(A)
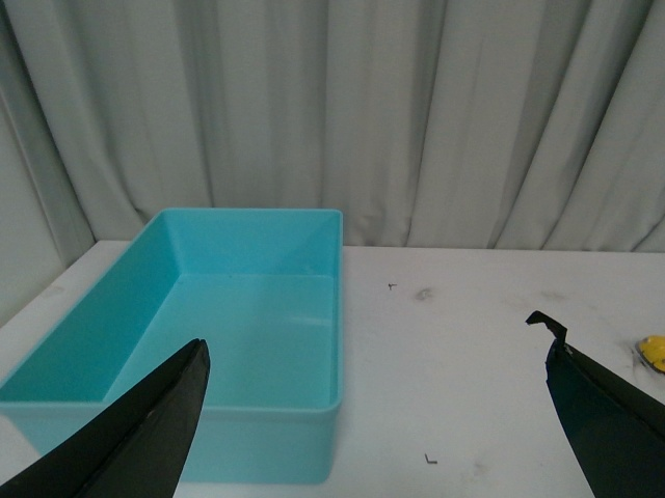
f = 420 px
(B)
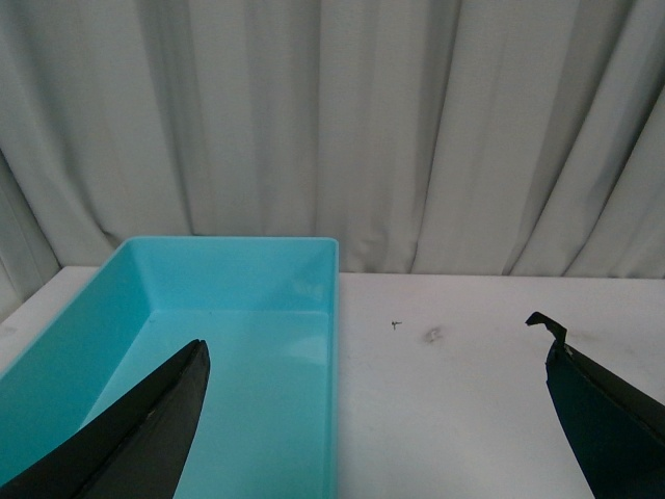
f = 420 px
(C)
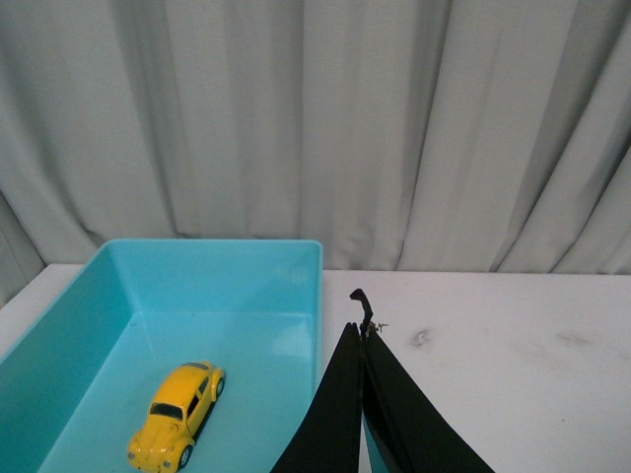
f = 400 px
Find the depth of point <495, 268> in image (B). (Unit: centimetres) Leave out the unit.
59.8
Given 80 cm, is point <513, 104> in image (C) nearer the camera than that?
Yes
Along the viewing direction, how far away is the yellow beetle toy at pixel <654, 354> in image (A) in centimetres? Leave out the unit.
43.7
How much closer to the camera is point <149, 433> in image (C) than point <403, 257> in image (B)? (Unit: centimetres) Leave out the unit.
26.8
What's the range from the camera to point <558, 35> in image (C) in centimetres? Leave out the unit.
36.2
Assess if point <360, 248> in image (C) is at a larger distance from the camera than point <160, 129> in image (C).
Yes
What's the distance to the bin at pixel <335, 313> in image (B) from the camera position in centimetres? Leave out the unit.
37.8
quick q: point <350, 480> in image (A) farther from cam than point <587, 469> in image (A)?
Yes
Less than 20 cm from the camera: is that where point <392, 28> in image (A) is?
No
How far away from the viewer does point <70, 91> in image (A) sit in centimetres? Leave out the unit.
48.9
